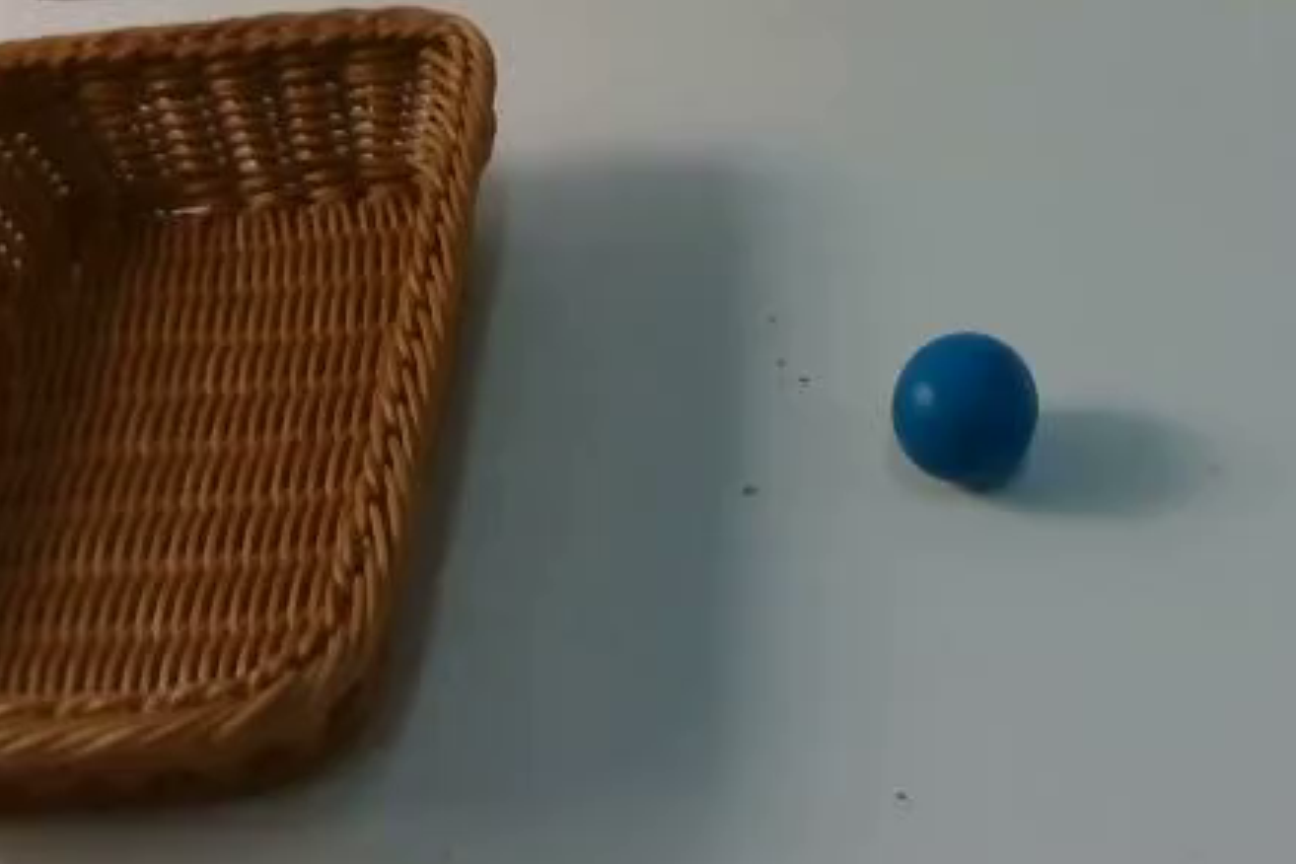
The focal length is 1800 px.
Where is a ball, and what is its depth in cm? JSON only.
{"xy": [966, 406], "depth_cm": 50.8}
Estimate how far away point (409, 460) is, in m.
0.500
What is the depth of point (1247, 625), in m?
0.491
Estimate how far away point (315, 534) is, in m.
0.533
